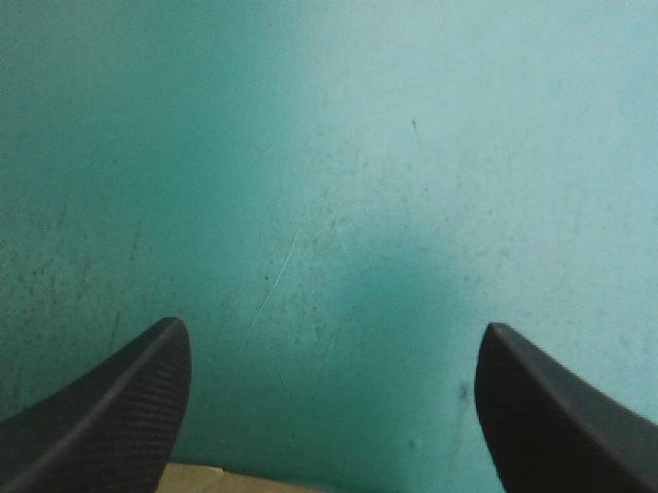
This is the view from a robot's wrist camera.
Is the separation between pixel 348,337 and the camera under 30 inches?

Yes

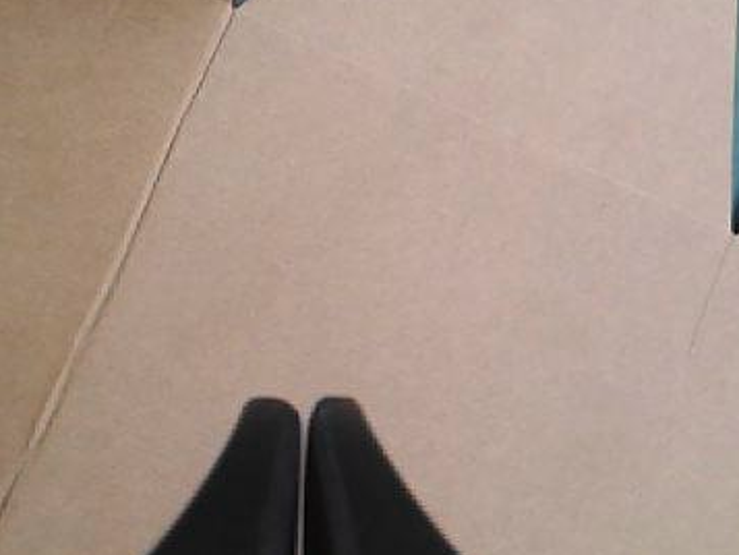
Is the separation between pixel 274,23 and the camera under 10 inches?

No

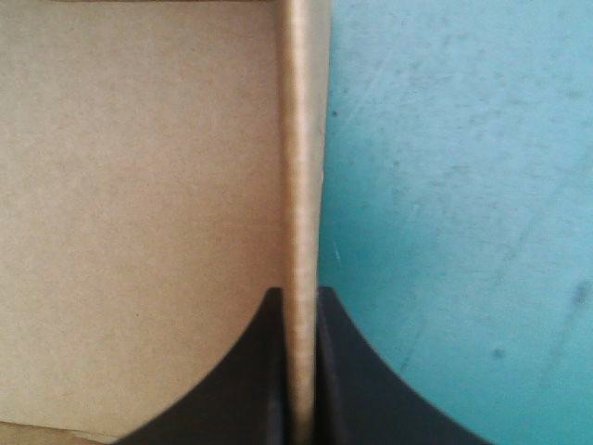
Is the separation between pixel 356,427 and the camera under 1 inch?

No

